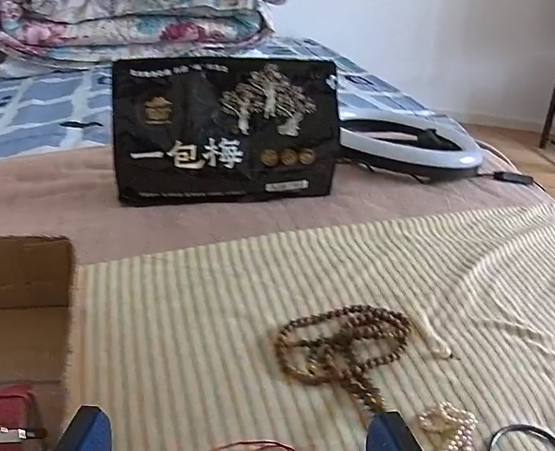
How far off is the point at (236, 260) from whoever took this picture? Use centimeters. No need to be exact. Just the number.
42
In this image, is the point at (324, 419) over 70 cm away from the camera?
No.
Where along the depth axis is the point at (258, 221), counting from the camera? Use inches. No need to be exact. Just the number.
19
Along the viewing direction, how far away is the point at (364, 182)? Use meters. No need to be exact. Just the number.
0.58
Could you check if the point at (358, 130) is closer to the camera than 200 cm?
Yes.
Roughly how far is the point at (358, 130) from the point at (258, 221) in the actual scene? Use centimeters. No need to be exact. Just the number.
35
